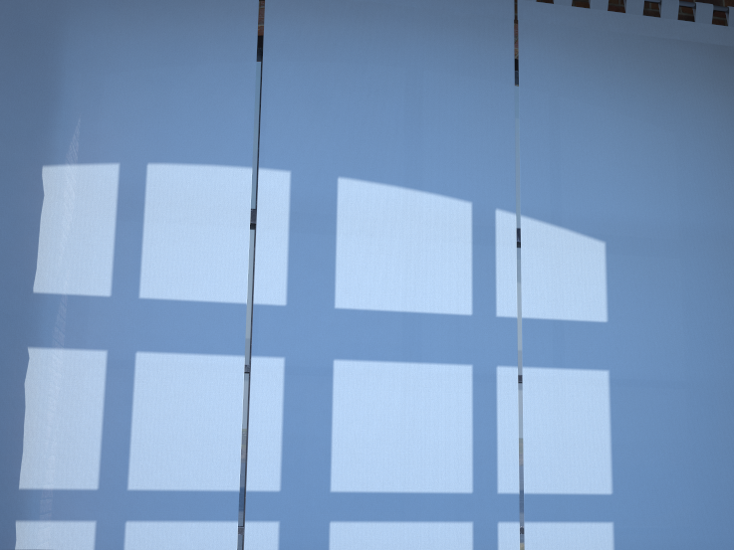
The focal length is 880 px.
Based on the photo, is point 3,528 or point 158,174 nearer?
point 3,528

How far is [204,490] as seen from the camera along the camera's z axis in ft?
13.0

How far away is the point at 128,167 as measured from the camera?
4213 millimetres

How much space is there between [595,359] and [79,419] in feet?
8.20

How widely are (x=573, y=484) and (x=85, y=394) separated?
7.72 ft

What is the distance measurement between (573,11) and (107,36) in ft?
7.98

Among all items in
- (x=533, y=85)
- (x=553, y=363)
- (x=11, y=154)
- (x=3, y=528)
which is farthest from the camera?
(x=533, y=85)

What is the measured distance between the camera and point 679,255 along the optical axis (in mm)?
4654

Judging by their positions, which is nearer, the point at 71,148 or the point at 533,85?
the point at 71,148

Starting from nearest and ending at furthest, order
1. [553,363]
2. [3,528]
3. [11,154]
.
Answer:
[3,528] → [11,154] → [553,363]

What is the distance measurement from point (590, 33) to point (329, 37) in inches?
56.4

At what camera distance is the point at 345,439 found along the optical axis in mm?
4118

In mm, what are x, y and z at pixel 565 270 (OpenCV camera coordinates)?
(1016, -25, 4512)

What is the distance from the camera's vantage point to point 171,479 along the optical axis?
12.9ft

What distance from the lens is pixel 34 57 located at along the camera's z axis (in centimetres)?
425

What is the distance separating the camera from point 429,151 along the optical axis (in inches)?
178

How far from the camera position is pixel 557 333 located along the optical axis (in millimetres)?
4430

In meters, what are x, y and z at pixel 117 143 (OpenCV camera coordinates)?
(-1.17, -0.61, 4.23)

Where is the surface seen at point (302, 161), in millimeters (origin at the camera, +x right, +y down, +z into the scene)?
(-317, -554, 4380)

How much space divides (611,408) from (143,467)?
7.50 ft

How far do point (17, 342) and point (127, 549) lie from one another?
1.04 meters

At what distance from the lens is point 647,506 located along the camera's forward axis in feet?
14.2

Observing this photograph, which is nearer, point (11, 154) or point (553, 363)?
point (11, 154)
